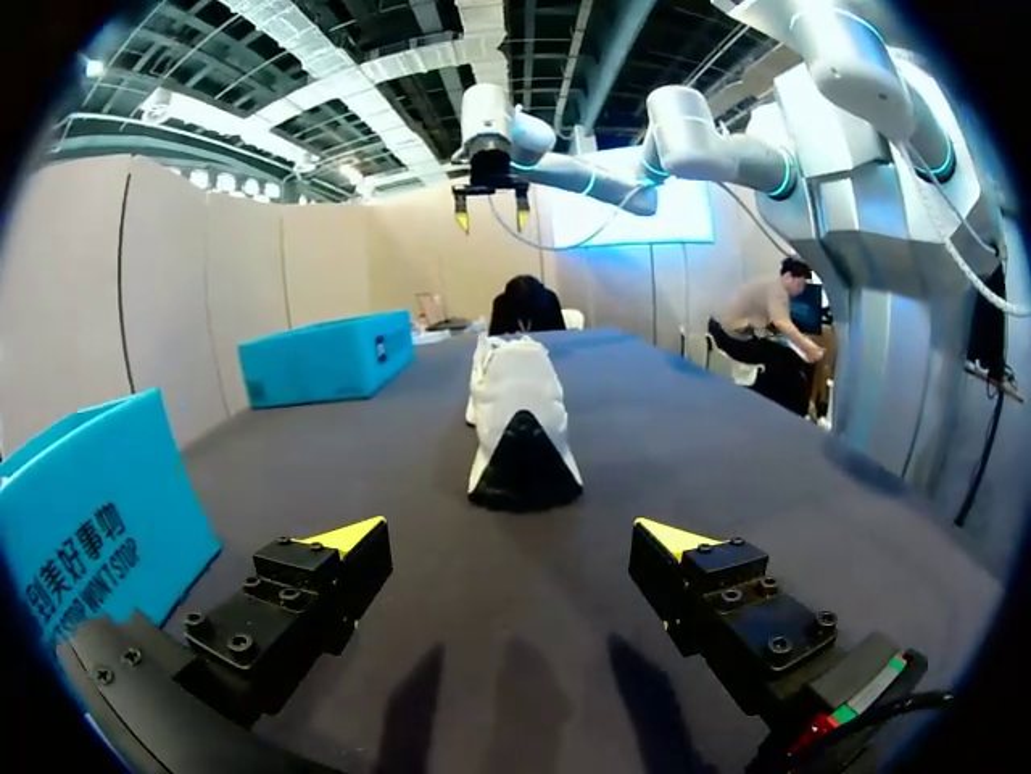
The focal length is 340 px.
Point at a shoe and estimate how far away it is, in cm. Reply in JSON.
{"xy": [524, 471], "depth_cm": 24.1}
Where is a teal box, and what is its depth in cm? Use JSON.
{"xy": [342, 358], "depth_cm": 55.1}
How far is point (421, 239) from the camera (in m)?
2.459
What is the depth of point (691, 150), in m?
0.404
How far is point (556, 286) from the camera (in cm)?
237.7
